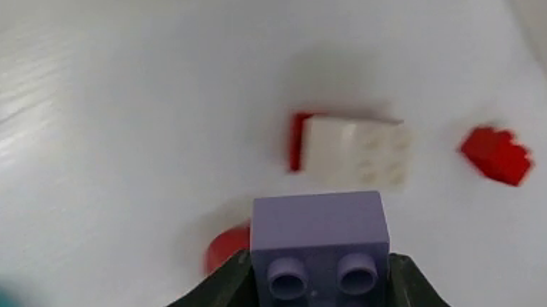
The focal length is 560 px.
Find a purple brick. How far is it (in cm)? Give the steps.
Position in the image: (322, 244)
Edges: (255, 269), (387, 263)
Span in the image = sqrt((387 - 255)^2 + (269 - 263)^2) = 132 px
True span ≈ 3.1 cm
Depth = focal length * true span / span in the image = 560 * 3.1 / 132 = 13.2 cm
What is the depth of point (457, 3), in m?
0.329
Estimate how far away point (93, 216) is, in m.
0.276
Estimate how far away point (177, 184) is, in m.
0.289
